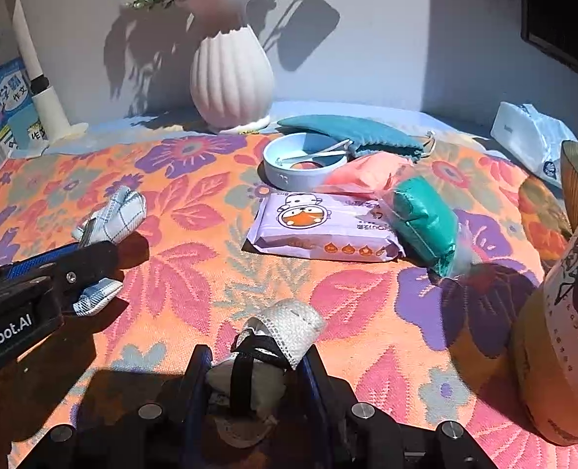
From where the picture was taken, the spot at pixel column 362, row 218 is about 16.7 centimeters away.
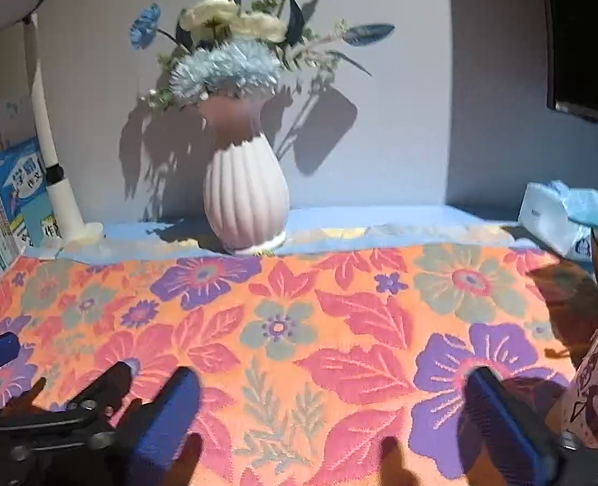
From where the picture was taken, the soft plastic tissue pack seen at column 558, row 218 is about 25.6 centimeters away.
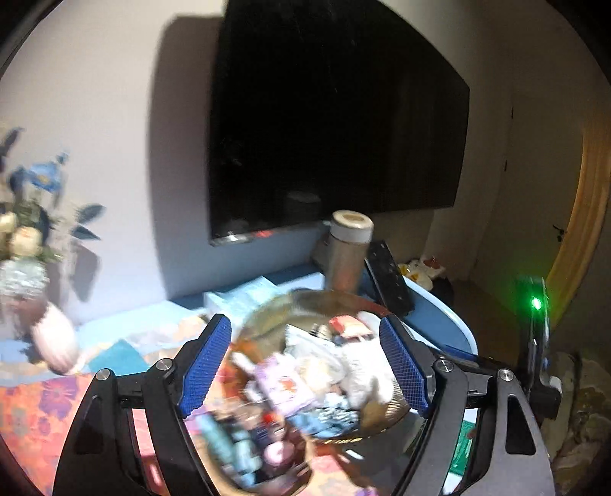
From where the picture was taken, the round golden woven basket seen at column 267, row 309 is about 38.0 centimeters away.
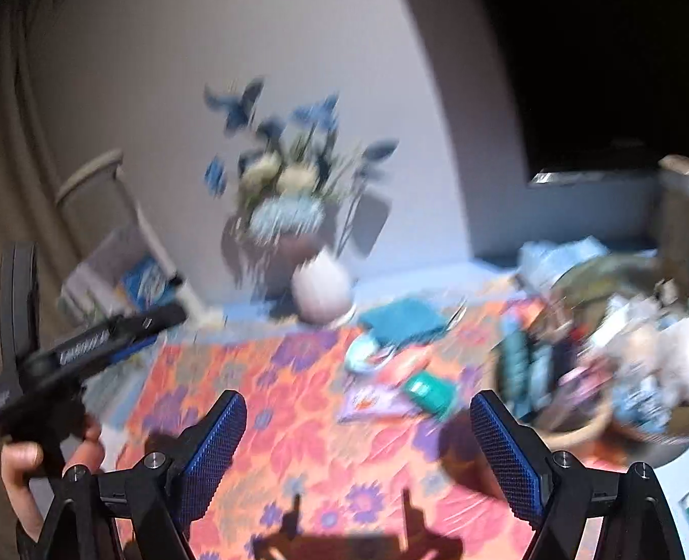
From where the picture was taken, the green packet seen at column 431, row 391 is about 28.9 centimeters away.
